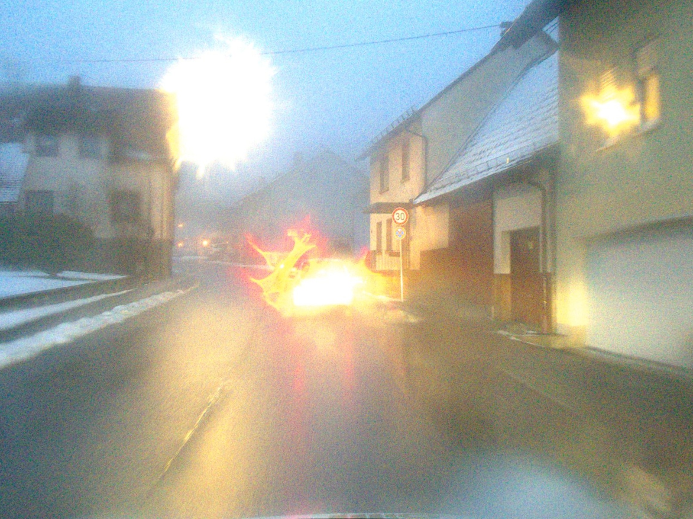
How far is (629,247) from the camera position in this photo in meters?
12.2

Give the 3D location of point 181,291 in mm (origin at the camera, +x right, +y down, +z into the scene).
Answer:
(-6419, 1203, 27265)

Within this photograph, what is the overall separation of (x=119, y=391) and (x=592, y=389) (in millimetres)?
5507

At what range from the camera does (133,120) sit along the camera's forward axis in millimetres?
35904

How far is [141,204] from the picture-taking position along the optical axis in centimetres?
3335

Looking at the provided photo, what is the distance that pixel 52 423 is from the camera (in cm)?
660

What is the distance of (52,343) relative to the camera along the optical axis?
39.6 ft

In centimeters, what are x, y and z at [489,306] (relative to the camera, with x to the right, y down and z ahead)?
(375, 118, 1839)

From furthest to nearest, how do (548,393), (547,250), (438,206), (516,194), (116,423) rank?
(438,206)
(516,194)
(547,250)
(548,393)
(116,423)

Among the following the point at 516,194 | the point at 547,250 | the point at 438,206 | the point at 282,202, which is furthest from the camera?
the point at 282,202

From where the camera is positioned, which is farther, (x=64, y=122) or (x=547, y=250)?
(x=64, y=122)

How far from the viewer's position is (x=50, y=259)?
24722 millimetres

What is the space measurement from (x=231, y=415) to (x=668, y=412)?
4.34 metres

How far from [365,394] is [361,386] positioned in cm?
44

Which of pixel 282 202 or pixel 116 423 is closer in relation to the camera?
pixel 116 423

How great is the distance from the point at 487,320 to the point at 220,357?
28.9 ft

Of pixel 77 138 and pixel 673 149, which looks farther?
pixel 77 138

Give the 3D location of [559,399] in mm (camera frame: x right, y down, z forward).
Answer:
(2301, 1445, 7565)

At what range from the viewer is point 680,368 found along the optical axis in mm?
10643

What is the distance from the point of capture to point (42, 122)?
33558 mm

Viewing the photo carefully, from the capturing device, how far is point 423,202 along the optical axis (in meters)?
24.5

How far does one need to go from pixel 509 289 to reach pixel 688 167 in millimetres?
8000

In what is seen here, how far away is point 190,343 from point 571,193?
7.88 m
